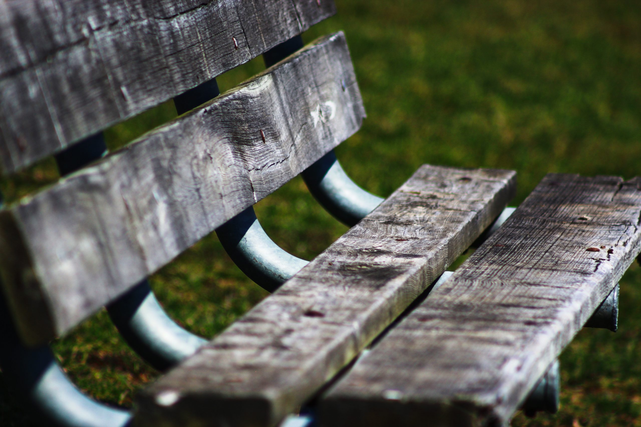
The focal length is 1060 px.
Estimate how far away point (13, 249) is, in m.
1.079
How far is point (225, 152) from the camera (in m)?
1.397
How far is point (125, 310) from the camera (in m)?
1.266
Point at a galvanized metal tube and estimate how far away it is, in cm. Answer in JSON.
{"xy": [140, 298], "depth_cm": 127.2}
